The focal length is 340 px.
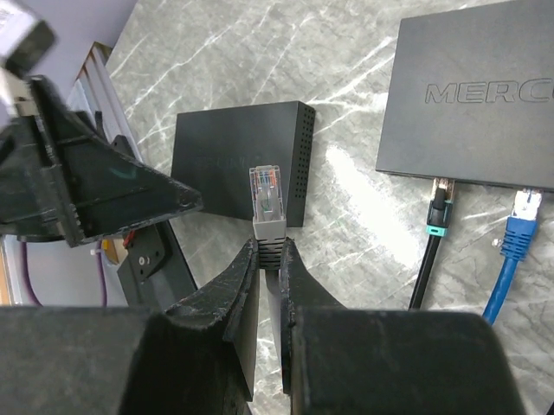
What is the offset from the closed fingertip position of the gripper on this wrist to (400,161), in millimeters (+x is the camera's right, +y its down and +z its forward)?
(79, -46, 65)

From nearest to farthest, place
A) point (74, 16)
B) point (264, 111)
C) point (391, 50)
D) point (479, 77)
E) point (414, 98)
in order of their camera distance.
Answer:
point (479, 77), point (414, 98), point (391, 50), point (264, 111), point (74, 16)

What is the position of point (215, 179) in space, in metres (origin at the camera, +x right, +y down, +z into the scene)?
(-0.064, -0.025, 0.319)

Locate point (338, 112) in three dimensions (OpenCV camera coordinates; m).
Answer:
(0.044, -0.074, 0.271)

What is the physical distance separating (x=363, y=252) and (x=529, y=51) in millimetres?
155

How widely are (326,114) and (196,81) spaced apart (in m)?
0.184

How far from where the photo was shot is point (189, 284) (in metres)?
0.371

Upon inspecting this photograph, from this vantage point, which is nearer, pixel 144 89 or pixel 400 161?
pixel 400 161

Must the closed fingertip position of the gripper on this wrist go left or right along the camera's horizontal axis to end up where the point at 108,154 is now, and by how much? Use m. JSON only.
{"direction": "left", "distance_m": 0.107}

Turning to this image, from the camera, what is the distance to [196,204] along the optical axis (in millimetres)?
244

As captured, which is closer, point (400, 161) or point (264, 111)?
point (400, 161)

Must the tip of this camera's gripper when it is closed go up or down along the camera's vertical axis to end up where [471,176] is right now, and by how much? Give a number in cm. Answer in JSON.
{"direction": "up", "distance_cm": 3.5}

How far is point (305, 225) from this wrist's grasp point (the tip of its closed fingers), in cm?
13.8

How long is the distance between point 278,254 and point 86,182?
0.150 m

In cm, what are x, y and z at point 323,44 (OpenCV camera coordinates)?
(3.3, -13.5, 28.3)

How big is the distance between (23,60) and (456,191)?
0.988 feet

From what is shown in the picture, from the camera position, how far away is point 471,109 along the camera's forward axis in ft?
0.626

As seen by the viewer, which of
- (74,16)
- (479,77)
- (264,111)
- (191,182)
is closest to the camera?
(479,77)

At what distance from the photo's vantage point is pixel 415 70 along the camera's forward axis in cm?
21.0

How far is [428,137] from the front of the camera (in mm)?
205

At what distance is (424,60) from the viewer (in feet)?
0.681

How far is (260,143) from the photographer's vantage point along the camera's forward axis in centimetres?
28.6

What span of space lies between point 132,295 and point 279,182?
0.369m

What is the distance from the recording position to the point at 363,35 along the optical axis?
0.261 m

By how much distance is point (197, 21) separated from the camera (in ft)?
1.276

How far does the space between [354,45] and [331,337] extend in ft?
0.906

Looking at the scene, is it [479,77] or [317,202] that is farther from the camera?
[317,202]
